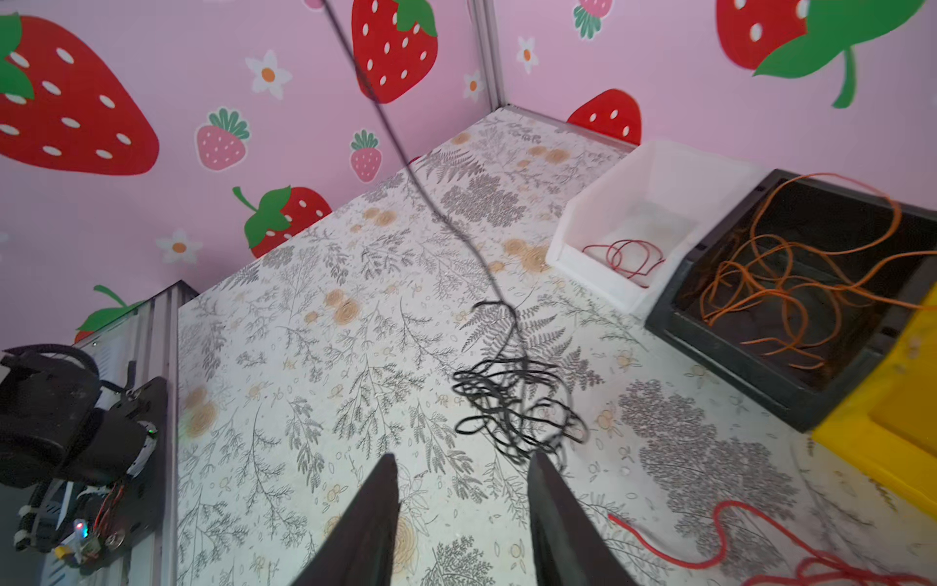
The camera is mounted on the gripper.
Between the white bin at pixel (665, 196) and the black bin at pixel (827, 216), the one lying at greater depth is the white bin.
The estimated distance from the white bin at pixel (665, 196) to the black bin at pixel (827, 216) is 145 mm.
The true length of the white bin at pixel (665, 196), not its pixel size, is 187 mm.
